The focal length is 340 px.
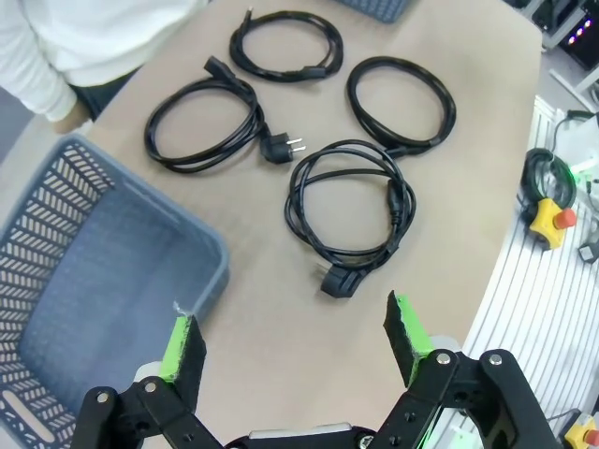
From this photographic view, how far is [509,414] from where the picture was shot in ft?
0.23

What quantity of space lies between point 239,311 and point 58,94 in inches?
17.79

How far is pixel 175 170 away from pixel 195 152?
0.04 meters

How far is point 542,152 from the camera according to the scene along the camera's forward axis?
0.61 metres

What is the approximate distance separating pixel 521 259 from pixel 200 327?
1.983 ft

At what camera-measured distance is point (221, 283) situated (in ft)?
1.03

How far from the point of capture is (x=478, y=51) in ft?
1.71

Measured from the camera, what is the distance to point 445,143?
45.9 cm

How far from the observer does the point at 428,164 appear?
0.45 meters

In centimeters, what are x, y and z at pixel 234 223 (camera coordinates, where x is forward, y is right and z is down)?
(40.3, -8.1, -0.8)

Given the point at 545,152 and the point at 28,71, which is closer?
the point at 28,71

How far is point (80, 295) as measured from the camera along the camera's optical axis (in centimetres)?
36.0

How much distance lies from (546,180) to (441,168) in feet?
1.30

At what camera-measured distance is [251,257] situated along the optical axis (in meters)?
0.40

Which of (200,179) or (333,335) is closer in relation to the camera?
(333,335)

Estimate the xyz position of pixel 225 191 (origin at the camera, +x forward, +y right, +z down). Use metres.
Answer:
(0.411, -0.094, -0.048)

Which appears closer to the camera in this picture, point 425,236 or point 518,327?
point 425,236
